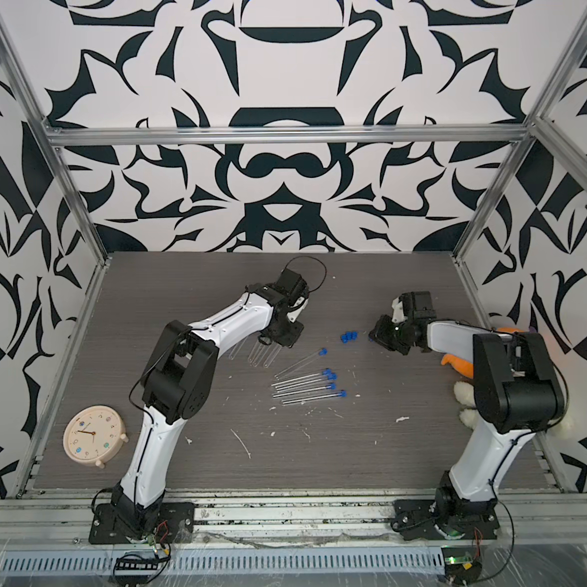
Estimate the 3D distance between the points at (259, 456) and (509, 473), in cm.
47.2
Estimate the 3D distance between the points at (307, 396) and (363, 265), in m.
0.534
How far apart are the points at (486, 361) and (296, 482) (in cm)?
47.7
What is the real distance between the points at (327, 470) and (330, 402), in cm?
15.6
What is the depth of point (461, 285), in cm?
119.7
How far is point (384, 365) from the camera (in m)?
1.002
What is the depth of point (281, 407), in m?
0.905
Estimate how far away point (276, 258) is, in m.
1.263
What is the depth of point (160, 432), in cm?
58.4
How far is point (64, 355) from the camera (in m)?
1.061
